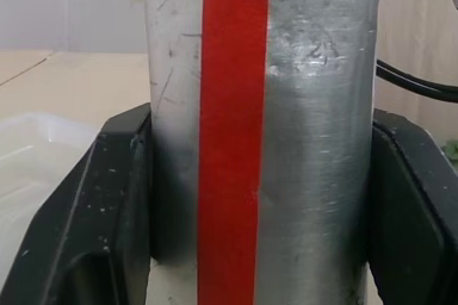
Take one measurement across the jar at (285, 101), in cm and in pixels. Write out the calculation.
Physical size ≈ 3.6 cm
Edge pixels: (152, 101), (371, 101)
Size in pixels = 371 − 152 = 219 px
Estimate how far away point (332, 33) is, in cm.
6.9
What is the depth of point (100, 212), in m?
0.065
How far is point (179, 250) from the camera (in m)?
0.081
